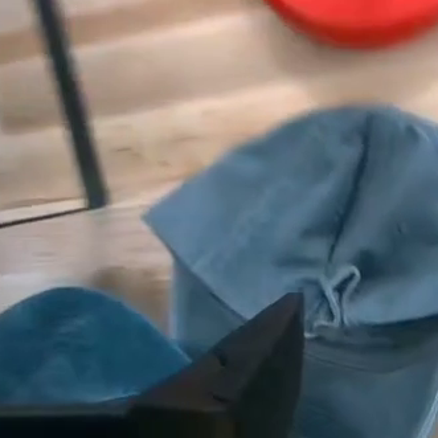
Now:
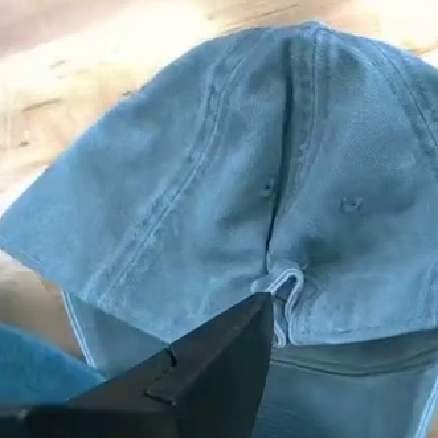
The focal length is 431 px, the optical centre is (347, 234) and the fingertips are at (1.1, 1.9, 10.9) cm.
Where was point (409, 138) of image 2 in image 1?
out of view
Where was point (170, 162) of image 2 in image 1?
[271, 187]
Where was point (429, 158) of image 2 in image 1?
out of view
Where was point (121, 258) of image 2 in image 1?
[224, 250]
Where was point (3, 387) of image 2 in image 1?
[106, 342]
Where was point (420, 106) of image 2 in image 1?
out of view
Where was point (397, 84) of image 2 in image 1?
out of view
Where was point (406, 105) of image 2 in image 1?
out of view
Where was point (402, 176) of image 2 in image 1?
[437, 217]
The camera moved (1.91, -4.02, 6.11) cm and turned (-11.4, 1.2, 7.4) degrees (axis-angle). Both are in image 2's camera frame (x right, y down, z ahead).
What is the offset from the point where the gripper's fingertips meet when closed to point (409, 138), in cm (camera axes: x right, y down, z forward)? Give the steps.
In image 1: out of view, so can't triangulate
Depth ~ 16.3 cm
Right of the camera = (x - centre x) * depth / focal length = (409 - 347) * 16.3 / 431 = 2.3 cm
Down from the camera = (y - centre y) * depth / focal length = (138 - 234) * 16.3 / 431 = -3.6 cm
Offset = (right, down, depth) - fingertips = (2.3, -3.6, 16.3) - (1.1, 1.9, 10.9) = (1.2, -5.5, 5.4) cm
Would closing now pinch that exact spot? no
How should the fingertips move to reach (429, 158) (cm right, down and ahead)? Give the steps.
In image 1: out of view, so can't triangulate
Depth ~ 16.5 cm
Right of the camera = (x - centre x) * depth / focal length = (429 - 347) * 16.5 / 431 = 3.1 cm
Down from the camera = (y - centre y) * depth / focal length = (158 - 234) * 16.5 / 431 = -2.9 cm
Offset = (right, down, depth) - fingertips = (3.1, -2.9, 16.5) - (1.1, 1.9, 10.9) = (2.0, -4.8, 5.6) cm
Would closing now pinch that exact spot? no
